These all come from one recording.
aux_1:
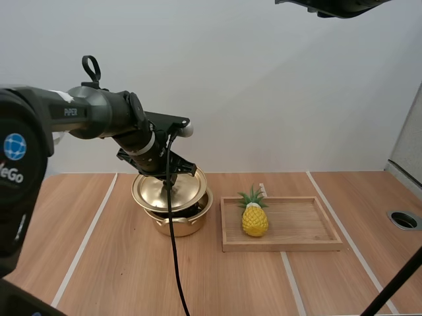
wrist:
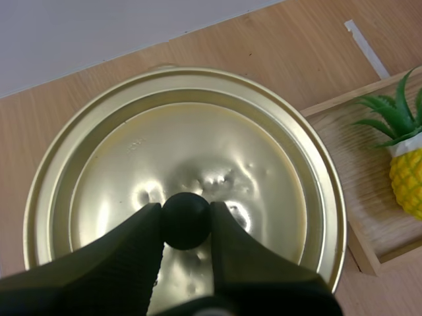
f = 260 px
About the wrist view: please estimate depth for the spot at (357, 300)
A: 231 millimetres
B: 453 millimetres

A: 231 millimetres

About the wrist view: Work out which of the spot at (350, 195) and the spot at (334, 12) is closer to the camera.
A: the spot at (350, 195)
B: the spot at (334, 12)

A: the spot at (350, 195)

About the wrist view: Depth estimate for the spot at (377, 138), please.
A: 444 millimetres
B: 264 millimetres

B: 264 millimetres

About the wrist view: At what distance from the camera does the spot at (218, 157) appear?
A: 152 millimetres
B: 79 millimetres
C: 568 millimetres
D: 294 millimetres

A: 152 millimetres

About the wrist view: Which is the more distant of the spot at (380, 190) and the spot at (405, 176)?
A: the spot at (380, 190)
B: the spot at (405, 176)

A: the spot at (380, 190)

